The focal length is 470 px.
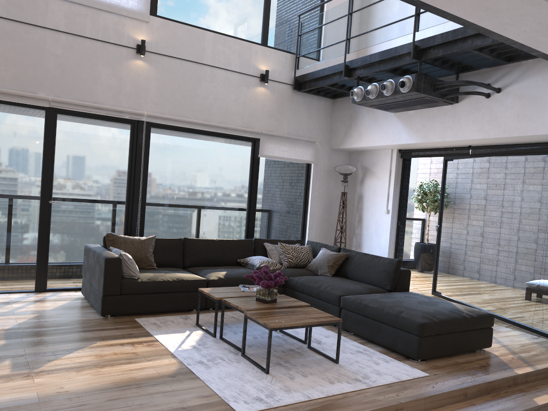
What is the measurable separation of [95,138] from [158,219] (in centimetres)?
121

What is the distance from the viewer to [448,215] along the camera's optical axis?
22.4 ft

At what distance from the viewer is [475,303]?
6166mm

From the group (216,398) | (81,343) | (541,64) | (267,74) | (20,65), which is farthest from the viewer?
(267,74)

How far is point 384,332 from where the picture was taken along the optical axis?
163 inches

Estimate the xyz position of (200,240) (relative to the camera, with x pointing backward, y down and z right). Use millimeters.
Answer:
(-5739, 329, -883)

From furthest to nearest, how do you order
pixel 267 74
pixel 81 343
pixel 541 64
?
pixel 267 74
pixel 541 64
pixel 81 343

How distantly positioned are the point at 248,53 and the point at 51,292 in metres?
3.87

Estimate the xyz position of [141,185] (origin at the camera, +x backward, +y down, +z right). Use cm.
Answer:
(-578, -33, -161)

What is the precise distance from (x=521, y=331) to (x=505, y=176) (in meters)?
1.84

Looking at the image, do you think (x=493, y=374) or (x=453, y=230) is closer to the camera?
(x=493, y=374)

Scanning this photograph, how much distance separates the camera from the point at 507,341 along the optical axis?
472cm

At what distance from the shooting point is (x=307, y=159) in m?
7.03

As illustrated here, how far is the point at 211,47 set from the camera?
611 cm

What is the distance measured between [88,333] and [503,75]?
471 centimetres

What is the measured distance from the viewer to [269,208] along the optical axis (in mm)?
6847

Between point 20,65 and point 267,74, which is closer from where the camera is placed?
point 20,65

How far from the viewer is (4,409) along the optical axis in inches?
101

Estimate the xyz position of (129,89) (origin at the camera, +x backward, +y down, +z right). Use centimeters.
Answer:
(-559, -146, -170)

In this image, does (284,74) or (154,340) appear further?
(284,74)

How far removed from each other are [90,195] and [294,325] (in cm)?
325

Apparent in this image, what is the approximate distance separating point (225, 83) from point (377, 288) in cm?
327

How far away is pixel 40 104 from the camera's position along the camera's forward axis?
201 inches
